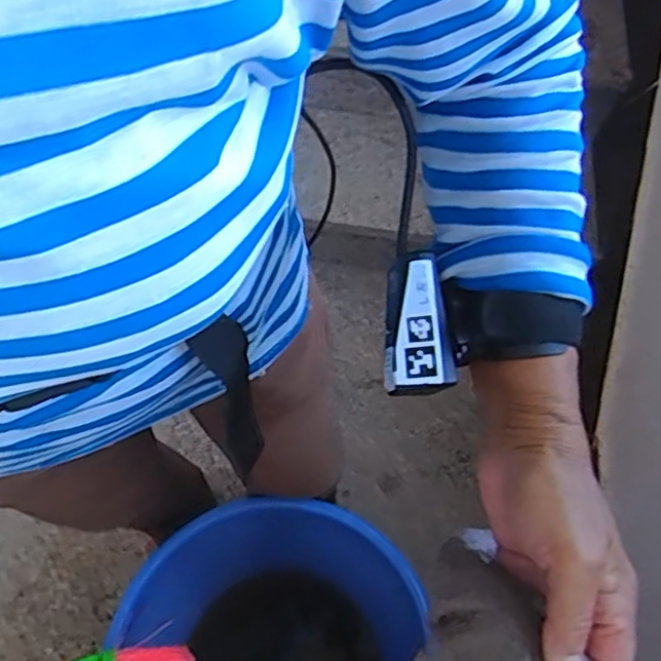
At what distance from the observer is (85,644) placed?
1024 mm

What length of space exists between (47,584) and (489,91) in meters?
1.051

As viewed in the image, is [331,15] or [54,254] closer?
[54,254]

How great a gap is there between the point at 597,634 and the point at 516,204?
0.644 feet

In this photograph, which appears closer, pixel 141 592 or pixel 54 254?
pixel 54 254

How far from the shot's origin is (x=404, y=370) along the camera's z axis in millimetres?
330

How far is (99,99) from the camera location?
0.155 m

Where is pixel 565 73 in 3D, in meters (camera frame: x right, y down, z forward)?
(0.107, -0.117, 0.309)

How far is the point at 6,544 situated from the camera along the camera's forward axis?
109.6 cm

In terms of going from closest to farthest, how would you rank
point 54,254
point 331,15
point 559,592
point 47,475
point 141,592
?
point 54,254 < point 331,15 < point 559,592 < point 47,475 < point 141,592

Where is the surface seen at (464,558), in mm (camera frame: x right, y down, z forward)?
(69, 118, 351)

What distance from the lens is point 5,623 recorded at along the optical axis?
1044mm

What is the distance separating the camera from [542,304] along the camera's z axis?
31.2 cm

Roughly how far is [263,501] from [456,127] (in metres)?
0.559

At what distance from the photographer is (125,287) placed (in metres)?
0.203

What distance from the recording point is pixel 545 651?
293 mm

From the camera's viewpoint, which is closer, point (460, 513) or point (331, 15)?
point (331, 15)

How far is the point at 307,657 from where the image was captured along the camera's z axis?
62.40 inches

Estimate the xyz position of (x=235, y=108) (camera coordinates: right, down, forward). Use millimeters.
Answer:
(-28, -66, 203)

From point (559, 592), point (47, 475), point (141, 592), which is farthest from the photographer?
point (141, 592)

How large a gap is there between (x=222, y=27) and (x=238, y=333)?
0.781 feet

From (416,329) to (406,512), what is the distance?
0.881m
